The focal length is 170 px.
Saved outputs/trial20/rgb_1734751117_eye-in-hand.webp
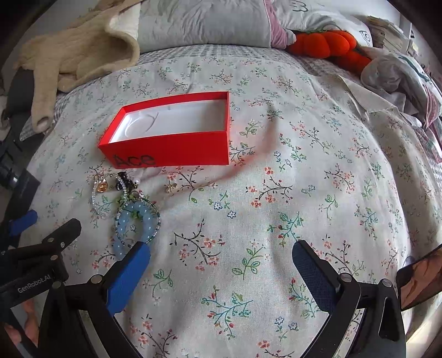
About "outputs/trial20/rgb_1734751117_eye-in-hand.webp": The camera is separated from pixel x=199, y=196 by 7.3 inches.
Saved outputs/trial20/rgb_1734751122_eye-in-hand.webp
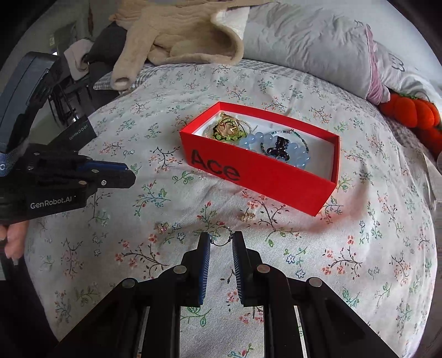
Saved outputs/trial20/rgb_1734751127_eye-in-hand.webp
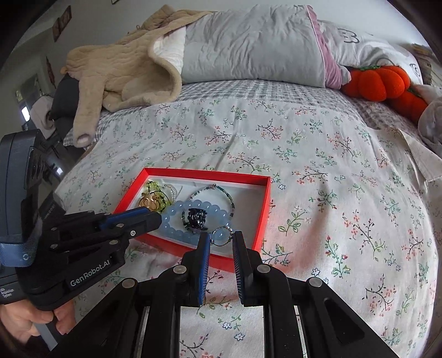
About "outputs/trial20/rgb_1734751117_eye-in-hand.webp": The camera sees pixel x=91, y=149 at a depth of 9.8 inches.
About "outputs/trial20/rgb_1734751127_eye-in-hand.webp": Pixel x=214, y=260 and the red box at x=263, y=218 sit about 2.3 inches from each other.
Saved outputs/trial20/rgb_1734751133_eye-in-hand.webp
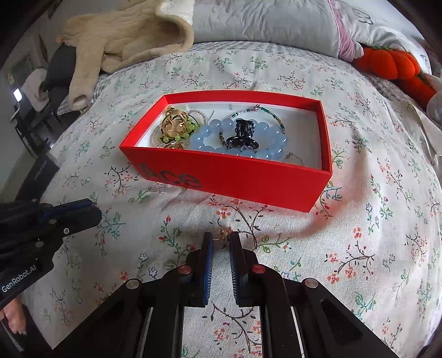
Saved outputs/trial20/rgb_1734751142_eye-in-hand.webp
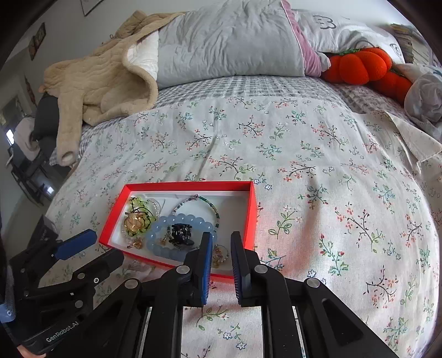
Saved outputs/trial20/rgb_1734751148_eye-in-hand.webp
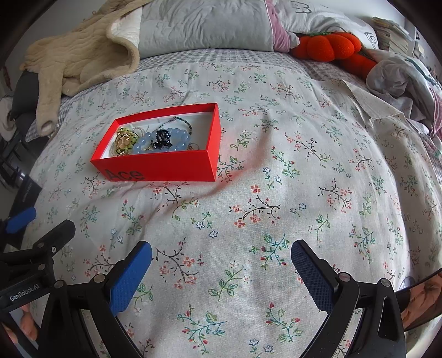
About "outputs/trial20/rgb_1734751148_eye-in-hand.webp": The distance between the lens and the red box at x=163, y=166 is 7.5 inches.
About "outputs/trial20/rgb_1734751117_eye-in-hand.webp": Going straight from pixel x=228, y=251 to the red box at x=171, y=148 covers 5.2 inches.
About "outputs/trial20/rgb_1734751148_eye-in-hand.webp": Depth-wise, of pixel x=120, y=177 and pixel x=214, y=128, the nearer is pixel x=214, y=128.
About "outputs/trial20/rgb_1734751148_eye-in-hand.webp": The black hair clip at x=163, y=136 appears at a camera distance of 7.5 inches.
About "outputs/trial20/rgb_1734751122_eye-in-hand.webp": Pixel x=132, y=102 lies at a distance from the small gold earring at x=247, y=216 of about 16.2 inches.
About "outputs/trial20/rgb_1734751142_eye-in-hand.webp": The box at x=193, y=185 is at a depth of 7.2 inches.
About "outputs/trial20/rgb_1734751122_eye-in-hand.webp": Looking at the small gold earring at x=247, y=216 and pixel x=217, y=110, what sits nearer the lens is the small gold earring at x=247, y=216.
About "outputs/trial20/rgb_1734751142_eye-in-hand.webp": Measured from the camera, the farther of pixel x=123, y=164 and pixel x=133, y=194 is pixel x=123, y=164.
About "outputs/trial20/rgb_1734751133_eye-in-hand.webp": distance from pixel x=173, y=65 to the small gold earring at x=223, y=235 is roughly 17.2 inches
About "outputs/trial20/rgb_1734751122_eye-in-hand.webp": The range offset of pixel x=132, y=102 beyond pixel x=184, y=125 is 2.8 inches.
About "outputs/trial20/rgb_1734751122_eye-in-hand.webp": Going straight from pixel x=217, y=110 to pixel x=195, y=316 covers 9.9 inches.
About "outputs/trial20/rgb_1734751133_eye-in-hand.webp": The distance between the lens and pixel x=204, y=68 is 12.4 inches.
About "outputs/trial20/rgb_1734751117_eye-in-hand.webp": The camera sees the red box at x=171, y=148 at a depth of 7.5 inches.
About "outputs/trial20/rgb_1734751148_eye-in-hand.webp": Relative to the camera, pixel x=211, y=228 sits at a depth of 7.2 inches.
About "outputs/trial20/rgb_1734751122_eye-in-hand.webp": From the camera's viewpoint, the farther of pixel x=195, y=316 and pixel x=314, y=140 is pixel x=314, y=140.
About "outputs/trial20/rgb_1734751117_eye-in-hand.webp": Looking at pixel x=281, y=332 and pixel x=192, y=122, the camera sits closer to pixel x=281, y=332.
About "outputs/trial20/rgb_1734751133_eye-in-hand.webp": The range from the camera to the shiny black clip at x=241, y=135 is 4.8 inches.
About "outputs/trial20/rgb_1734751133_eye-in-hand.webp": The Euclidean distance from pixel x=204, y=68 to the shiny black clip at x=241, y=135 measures 12.5 inches.
